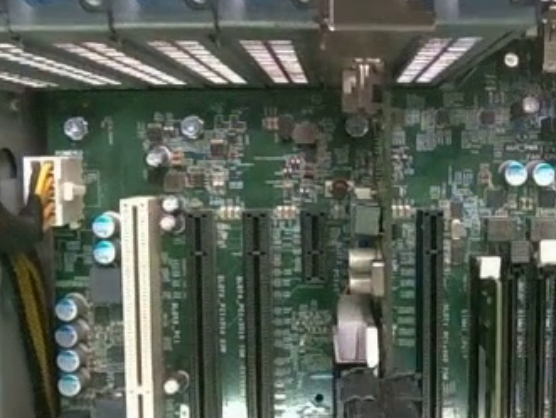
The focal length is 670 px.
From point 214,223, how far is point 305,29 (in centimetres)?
12.1

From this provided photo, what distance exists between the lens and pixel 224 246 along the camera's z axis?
0.241 meters

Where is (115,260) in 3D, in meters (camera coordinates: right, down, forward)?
(-0.057, 0.018, 0.241)

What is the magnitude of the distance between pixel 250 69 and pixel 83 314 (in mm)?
112

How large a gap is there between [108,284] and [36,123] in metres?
0.063

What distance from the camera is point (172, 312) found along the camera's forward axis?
243 mm

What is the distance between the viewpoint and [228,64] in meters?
0.180

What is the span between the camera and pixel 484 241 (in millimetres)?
232

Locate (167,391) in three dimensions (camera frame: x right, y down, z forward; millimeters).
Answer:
(-38, 64, 237)

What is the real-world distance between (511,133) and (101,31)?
151mm

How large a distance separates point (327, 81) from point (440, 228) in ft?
0.205

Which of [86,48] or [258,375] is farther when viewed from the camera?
[258,375]

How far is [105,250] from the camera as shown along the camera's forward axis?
0.783 feet

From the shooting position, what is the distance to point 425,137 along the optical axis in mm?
232

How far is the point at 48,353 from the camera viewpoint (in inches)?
9.56

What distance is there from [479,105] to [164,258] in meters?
0.125

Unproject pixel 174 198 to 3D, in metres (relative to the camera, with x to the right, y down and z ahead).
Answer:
(-0.035, -0.004, 0.233)

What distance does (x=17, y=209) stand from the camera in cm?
23.3

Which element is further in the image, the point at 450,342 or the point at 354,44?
the point at 450,342

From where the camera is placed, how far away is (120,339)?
24.7cm

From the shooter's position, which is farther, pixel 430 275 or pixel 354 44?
pixel 430 275
